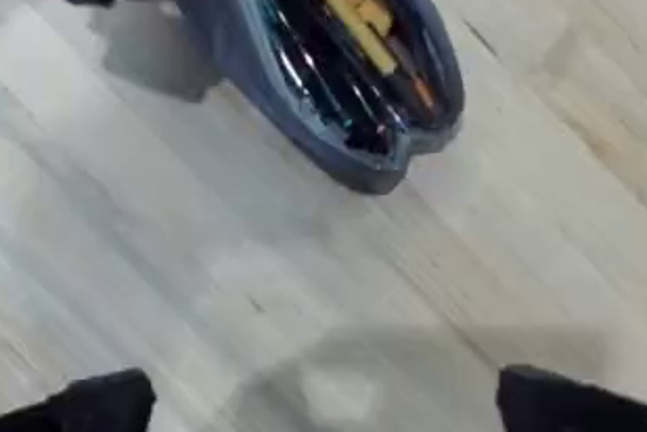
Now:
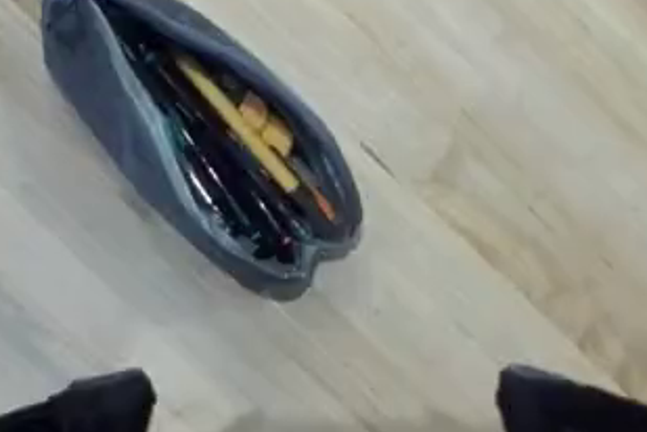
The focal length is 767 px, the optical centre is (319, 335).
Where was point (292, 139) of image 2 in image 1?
[391, 14]
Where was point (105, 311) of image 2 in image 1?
[189, 199]
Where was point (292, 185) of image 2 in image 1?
[389, 68]
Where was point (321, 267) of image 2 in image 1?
[416, 159]
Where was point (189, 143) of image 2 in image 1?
[280, 18]
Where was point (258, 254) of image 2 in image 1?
[350, 143]
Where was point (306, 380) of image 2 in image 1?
[394, 280]
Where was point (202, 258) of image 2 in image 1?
[291, 147]
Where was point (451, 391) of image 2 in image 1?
[547, 300]
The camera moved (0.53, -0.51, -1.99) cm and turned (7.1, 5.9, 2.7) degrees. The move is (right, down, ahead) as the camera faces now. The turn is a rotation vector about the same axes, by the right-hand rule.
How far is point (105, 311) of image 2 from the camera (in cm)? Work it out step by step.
Match in image 1: (189, 199)
Lens distortion: small
Without the rotation = (189, 199) rotated by (-7.1, -5.9, -2.7) degrees = (104, 302)
Shift in y = 302 - 311 = -9 px, too small to triangulate
Estimated depth ≈ 48.7 cm
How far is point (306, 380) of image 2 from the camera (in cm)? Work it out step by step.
Match in image 1: (394, 280)
Lens distortion: small
Without the rotation = (394, 280) rotated by (-7.1, -5.9, -2.7) degrees = (314, 374)
Shift in x = 314 - 306 = 8 px, too small to triangulate
Estimated depth ≈ 49.3 cm
